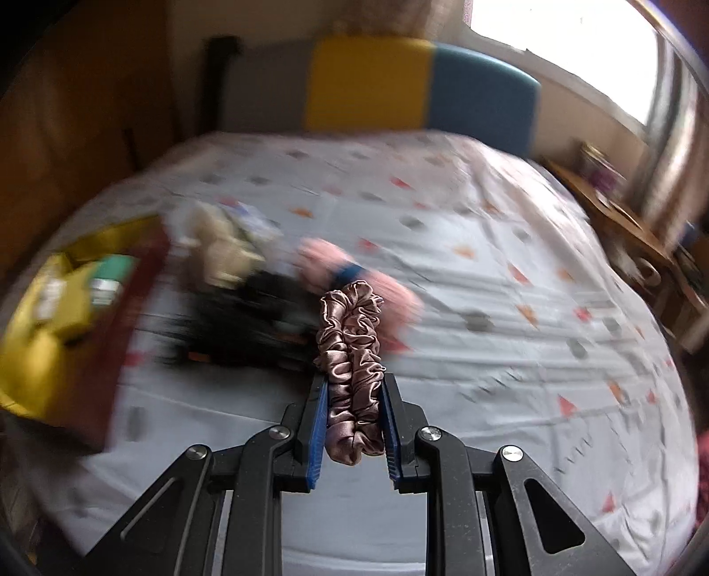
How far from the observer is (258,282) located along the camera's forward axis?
0.715 feet

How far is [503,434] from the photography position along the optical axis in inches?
7.07

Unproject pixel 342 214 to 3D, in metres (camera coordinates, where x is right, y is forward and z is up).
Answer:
(-0.014, 0.359, 0.130)

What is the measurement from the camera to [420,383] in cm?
21.0

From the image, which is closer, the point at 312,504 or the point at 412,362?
the point at 312,504

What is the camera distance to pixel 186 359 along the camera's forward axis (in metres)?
0.203

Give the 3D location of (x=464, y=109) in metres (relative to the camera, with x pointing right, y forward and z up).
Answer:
(0.344, 0.617, 0.614)

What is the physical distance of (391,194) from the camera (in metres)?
0.408

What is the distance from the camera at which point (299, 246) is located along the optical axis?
1.010 feet

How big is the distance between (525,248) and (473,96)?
0.627m

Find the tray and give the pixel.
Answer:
(62, 310)

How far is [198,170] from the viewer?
46.6cm

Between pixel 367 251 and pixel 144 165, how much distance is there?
130.9cm

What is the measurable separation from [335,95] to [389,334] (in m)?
0.837

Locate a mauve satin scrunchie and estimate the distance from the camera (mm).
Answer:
(352, 350), 117 mm

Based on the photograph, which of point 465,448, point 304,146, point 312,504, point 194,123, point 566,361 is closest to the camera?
point 465,448

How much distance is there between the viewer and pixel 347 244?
1.030 ft

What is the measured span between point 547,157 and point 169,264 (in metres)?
1.363

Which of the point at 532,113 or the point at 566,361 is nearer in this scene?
the point at 566,361
